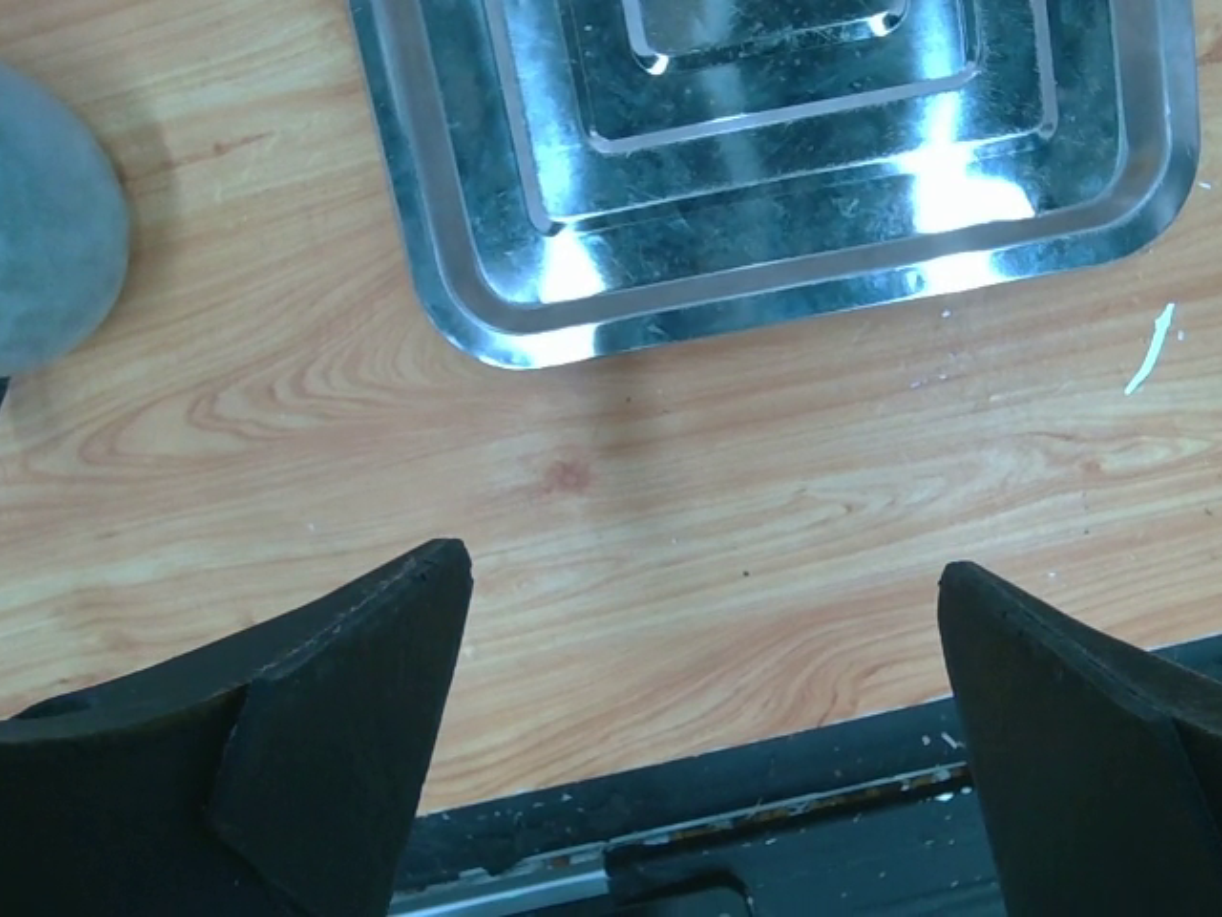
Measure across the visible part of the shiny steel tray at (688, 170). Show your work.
Actual size ~ 25.9 cm
Edge pixels: (392, 184), (1190, 184)
Size in pixels = 1190 - 392 = 798 px
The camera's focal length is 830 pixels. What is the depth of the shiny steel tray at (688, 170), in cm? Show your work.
Distance = focal length * actual size / size in pixels = 830 * 25.9 / 798 = 26.9 cm
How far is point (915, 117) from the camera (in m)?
0.269
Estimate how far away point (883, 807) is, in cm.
31.9
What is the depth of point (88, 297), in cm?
24.6
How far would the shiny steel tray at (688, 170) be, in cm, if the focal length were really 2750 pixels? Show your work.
Distance = focal length * actual size / size in pixels = 2750 * 25.9 / 798 = 89.3 cm
